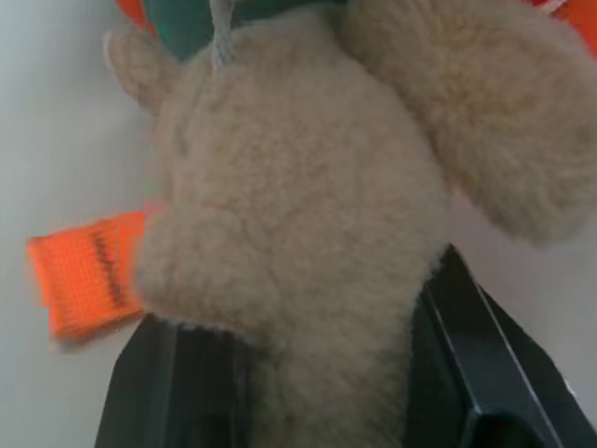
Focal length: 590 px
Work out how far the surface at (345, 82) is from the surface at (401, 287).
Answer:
2.5 centimeters
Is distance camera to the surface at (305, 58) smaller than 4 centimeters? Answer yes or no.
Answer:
No
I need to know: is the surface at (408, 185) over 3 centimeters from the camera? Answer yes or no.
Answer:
Yes
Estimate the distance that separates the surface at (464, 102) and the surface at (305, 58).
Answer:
Roughly 2.0 centimeters in a straight line.
